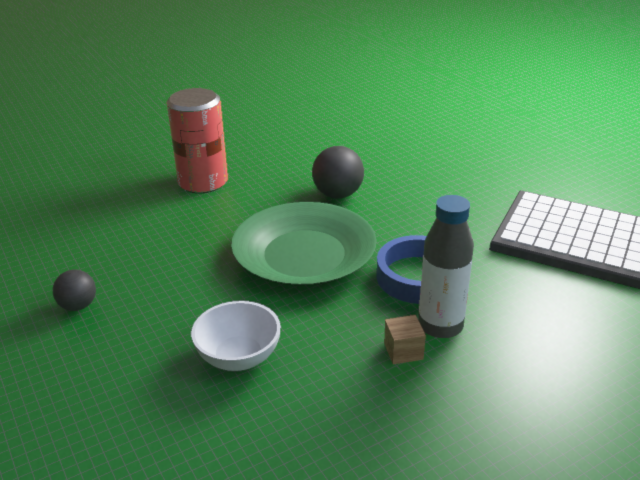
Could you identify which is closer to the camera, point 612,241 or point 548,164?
point 612,241

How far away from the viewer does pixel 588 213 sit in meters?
0.877

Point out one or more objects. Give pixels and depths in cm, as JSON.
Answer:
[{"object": "cube", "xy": [404, 339], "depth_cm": 67.8}, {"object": "bowl", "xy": [236, 335], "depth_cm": 72.3}]

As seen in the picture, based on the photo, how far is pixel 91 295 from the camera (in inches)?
29.63

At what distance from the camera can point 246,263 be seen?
797mm

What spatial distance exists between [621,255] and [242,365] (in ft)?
1.426

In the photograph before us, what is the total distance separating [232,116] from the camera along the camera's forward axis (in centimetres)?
115.6

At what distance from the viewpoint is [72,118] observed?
115.8 cm

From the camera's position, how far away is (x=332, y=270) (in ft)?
2.653

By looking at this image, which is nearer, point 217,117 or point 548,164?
point 217,117

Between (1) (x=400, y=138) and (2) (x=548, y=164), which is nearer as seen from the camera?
(2) (x=548, y=164)

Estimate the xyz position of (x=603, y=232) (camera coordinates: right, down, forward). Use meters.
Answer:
(0.325, -0.009, 0.842)

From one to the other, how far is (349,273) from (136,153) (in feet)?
1.435

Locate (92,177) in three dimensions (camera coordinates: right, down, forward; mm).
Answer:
(-309, -85, 1000)

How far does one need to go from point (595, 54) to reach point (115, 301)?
1.014 metres

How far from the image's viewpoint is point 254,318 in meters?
0.724

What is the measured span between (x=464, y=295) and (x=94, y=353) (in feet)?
1.184

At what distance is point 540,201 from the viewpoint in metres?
0.900
